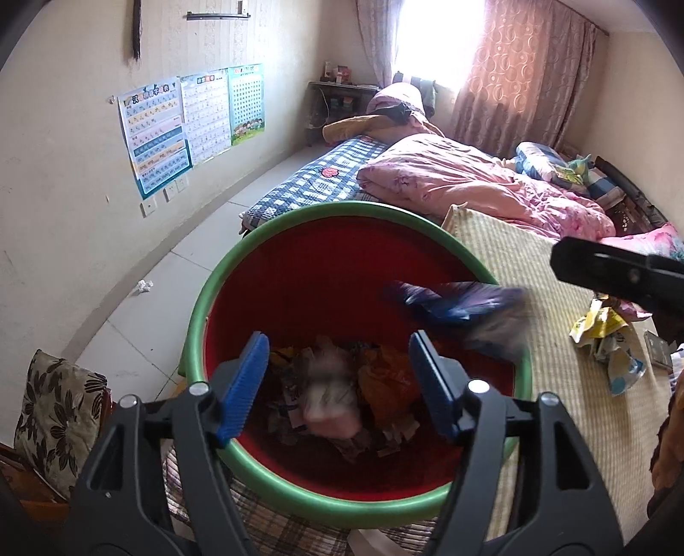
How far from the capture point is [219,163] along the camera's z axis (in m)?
1.526

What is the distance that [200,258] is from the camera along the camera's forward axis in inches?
52.27

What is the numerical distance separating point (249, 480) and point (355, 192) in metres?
1.010

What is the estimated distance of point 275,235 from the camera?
208mm

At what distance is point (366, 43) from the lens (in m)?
1.898

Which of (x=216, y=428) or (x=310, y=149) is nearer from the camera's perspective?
(x=216, y=428)

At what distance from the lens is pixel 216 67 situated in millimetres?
1082

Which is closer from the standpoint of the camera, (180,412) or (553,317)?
(180,412)

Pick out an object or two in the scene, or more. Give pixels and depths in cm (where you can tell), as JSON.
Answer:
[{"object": "scraps", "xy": [385, 381], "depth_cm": 26.9}, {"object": "blue wrapper", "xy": [453, 299]}, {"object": "pale wad", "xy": [331, 402], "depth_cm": 24.9}, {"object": "bin", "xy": [205, 299], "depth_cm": 15.5}]

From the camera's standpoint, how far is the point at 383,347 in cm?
30.4

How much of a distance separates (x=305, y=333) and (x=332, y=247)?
0.117 meters

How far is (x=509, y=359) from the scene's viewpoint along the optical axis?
0.145 m

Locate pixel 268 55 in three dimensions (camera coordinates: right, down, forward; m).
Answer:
(-0.534, -1.579, 1.417)

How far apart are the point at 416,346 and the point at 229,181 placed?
1.911 meters

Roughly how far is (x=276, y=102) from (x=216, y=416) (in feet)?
7.521

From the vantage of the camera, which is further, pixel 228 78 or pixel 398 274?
pixel 228 78

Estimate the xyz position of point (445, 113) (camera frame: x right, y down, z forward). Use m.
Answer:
(1.069, -1.589, 2.194)

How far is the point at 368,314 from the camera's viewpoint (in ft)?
0.972
